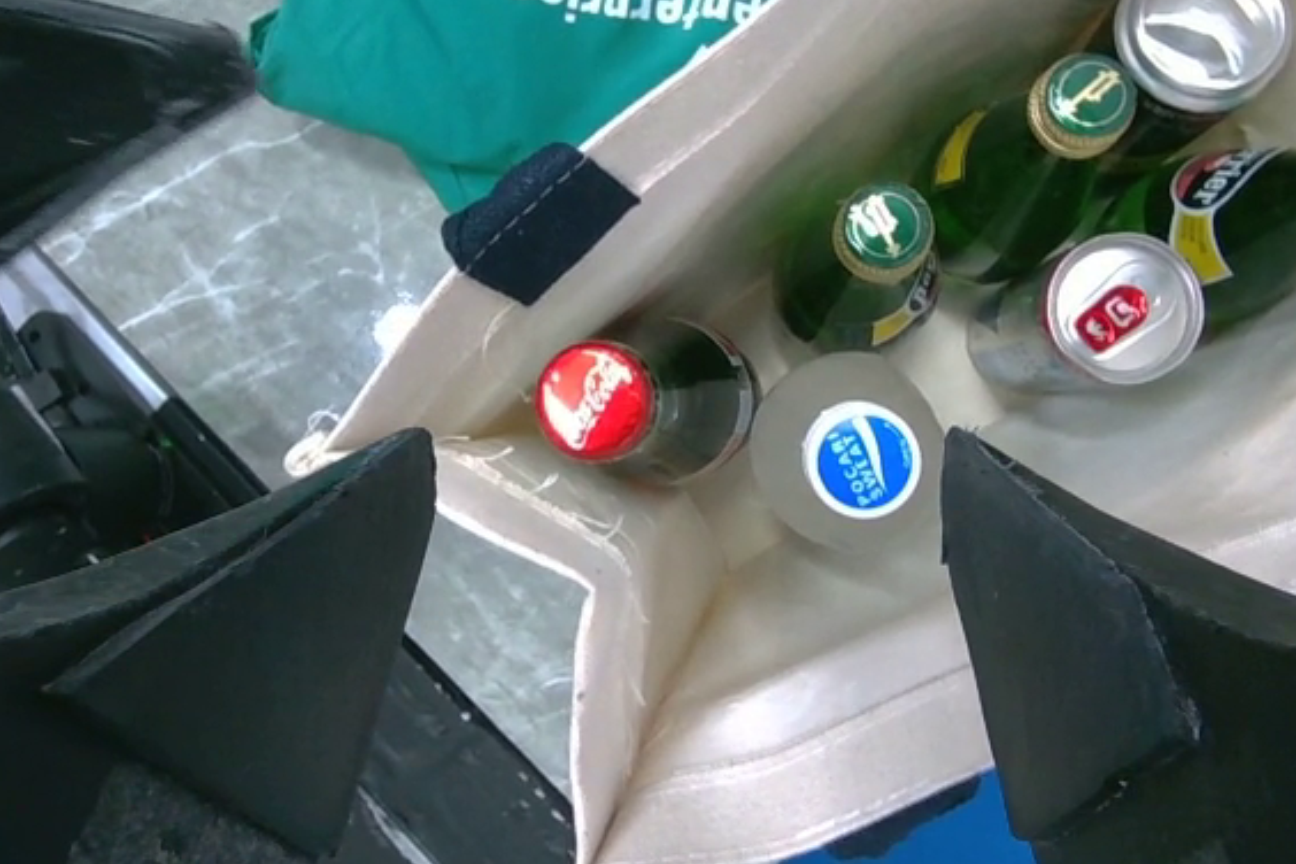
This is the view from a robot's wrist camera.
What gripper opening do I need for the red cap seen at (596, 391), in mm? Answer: 27mm.
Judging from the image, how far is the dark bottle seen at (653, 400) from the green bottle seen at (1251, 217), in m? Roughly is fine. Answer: 0.22m.
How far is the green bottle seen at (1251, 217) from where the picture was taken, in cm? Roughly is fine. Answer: 30cm.
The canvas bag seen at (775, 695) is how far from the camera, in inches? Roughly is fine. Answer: 9in.
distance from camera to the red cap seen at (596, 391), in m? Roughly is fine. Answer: 0.20m.
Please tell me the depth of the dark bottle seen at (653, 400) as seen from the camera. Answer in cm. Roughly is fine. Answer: 21cm.
